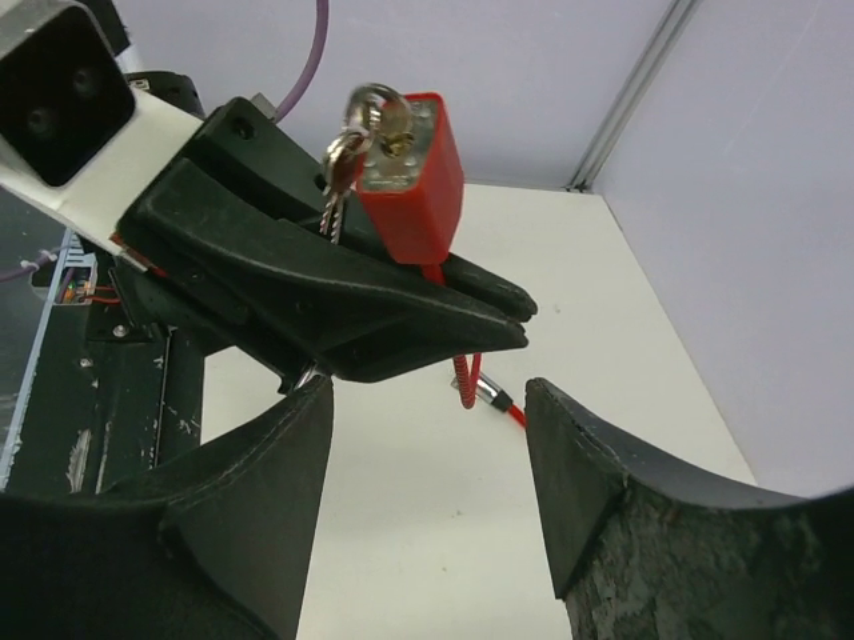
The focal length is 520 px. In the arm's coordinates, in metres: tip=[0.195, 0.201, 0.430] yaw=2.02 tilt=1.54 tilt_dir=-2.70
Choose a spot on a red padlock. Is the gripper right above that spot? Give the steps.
Red padlock: pixel (410, 190)
Going straight down, the gripper lands at: (319, 625)
Gap right in the image ≈ -0.017 m (measured parallel to the ground, though from here the point appears right of the landing spot)
Gap up in the image ≈ 0.019 m
Image right, in the arm's axes = (cos(yaw), sin(yaw)) = (cos(2.02), sin(2.02)) = (-0.434, 0.901)
Image up, in the arm's axes = (-sin(yaw), cos(yaw)) = (-0.901, -0.434)
Move = gap right × image right + gap up × image up = -0.017 × (-0.434, 0.901) + 0.019 × (-0.901, -0.434) = (-0.010, -0.024) m
Goal = tip + move = (0.195, 0.201) + (-0.010, -0.024) = (0.185, 0.177) m
Distance to move = √((-0.010)² + (-0.024)²) = 0.026 m
Lined up (within 0.02 m)? 0.026 ≥ 0.02, so no
